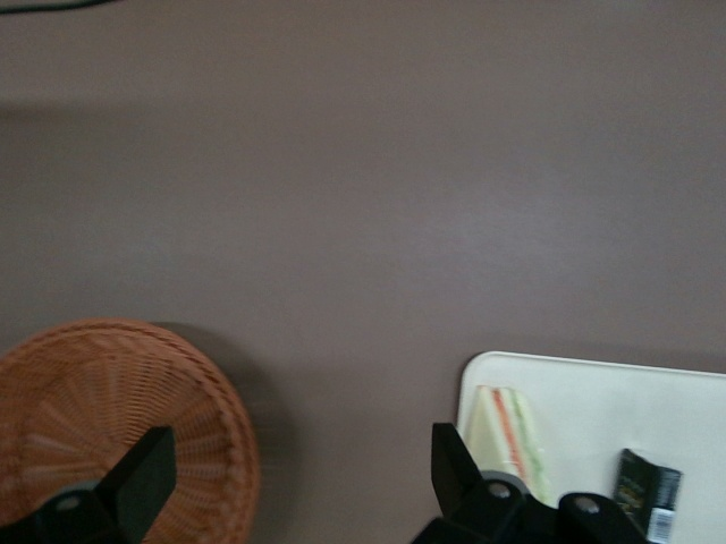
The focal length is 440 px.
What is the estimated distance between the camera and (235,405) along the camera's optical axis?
16.23 inches

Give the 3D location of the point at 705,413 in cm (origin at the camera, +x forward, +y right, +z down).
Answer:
(46.7, 36.2, 14.5)

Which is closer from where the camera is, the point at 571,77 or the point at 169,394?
the point at 169,394

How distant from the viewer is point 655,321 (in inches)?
18.54

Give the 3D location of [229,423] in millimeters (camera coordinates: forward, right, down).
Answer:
(408, -127, 136)

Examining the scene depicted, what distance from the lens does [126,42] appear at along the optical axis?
47.6 cm

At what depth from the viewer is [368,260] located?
0.470 meters

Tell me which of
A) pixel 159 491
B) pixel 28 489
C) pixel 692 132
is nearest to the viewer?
pixel 159 491

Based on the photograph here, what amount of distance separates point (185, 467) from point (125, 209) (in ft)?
0.916

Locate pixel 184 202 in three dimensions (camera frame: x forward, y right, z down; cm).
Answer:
(47.0, -19.5, -8.1)

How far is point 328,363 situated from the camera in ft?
1.530

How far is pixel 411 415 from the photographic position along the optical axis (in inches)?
18.34

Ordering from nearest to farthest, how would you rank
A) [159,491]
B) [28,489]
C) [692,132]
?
[159,491], [28,489], [692,132]

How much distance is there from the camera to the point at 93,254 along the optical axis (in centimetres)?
46.7

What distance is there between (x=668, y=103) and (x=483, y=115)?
204 millimetres

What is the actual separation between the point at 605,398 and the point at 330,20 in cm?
50.5

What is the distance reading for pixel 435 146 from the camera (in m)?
0.475

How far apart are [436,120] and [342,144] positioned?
0.105 meters

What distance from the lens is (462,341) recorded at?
469 mm

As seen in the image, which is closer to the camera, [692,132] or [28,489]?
[28,489]

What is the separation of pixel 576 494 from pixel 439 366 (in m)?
0.369

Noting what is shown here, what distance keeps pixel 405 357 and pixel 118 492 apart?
37.5cm

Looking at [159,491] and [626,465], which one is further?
[626,465]
